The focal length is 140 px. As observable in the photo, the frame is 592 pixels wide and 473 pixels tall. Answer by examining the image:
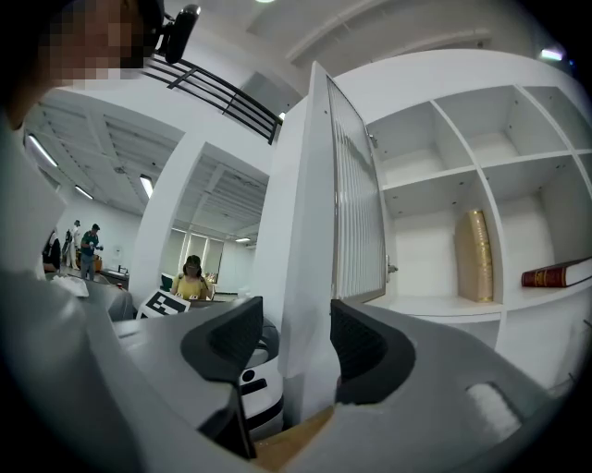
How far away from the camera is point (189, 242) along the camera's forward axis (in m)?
4.78

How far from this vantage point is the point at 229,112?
1.30m

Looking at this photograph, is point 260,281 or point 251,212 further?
point 251,212

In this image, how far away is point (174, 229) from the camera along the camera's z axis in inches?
168.29

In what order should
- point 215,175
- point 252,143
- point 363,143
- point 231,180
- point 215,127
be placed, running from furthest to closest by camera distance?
point 231,180
point 215,175
point 252,143
point 215,127
point 363,143

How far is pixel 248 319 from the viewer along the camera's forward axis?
73 mm

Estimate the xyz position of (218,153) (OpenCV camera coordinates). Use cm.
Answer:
(-75.7, -78.6, 115.9)

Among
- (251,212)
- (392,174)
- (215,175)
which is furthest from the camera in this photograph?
(251,212)

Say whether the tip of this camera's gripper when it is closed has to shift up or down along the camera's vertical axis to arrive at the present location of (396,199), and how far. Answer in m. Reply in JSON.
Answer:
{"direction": "up", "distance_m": 0.159}

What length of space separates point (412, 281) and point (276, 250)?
0.85 metres

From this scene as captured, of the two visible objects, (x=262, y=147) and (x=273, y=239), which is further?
(x=262, y=147)

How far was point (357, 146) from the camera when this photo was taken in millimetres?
269

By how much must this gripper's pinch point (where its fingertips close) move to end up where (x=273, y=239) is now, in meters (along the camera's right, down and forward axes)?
(-0.174, -0.007, 0.991)

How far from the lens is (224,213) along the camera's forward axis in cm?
314.8

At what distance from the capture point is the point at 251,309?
0.252 feet

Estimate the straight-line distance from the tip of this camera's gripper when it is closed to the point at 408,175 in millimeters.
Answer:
693

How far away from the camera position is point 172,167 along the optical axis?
0.79 meters

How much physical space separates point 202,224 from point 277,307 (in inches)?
177.79

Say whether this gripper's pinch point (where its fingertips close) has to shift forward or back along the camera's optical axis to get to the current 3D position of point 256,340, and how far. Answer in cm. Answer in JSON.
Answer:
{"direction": "back", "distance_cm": 2.6}

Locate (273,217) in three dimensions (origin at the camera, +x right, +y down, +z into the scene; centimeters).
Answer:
(-19.5, -14.0, 117.9)

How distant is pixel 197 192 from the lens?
2.09m

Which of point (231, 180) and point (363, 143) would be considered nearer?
point (363, 143)

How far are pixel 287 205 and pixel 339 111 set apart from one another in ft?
2.80

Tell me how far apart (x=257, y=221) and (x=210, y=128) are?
2618 millimetres

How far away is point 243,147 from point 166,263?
17.600 feet

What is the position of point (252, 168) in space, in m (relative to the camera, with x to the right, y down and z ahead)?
(-0.462, -0.702, 1.385)

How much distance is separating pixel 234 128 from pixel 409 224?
1.69 metres
